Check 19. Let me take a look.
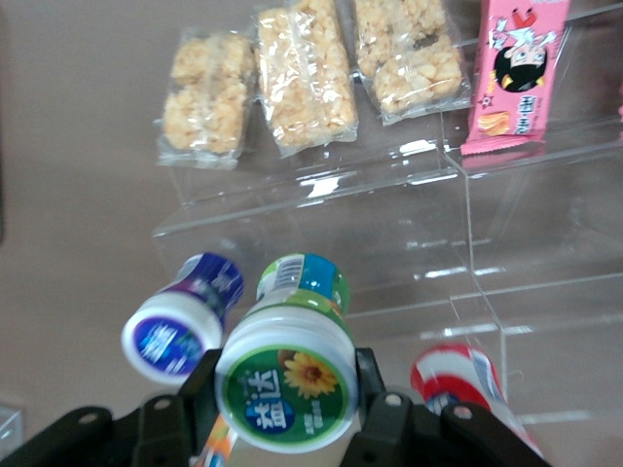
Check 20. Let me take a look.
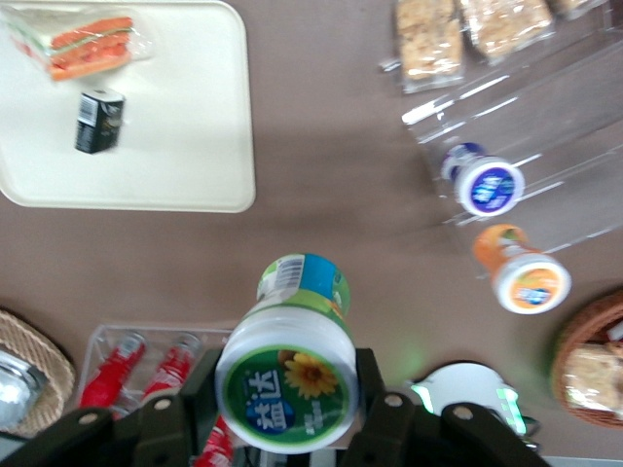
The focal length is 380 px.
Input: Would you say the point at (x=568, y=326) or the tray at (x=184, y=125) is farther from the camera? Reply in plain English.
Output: That's the point at (x=568, y=326).
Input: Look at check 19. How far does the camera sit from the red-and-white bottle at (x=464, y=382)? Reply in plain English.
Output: About 19.8 centimeters.
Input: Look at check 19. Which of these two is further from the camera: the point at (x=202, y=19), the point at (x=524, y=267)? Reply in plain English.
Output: I'd go with the point at (x=524, y=267).
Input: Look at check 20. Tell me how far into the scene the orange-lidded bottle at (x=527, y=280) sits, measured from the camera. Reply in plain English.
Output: Its depth is about 31.9 centimeters.
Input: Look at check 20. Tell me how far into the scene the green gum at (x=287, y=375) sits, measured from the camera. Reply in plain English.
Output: Looks like 13.3 centimeters.
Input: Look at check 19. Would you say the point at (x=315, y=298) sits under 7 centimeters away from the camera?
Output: no
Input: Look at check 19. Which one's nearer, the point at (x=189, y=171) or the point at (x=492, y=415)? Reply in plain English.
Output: The nearer one is the point at (x=492, y=415).
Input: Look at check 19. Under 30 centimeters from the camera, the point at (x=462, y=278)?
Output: no
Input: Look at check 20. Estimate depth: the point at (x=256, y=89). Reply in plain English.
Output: Maybe 48.1 centimeters.
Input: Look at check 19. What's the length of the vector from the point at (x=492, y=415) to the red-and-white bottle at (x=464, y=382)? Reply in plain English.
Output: It's about 10.9 centimeters.
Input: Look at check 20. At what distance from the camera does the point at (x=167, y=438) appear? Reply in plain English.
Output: Its depth is about 8.7 centimeters.
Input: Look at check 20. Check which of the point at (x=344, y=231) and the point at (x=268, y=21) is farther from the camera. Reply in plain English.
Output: The point at (x=344, y=231), I'd say.
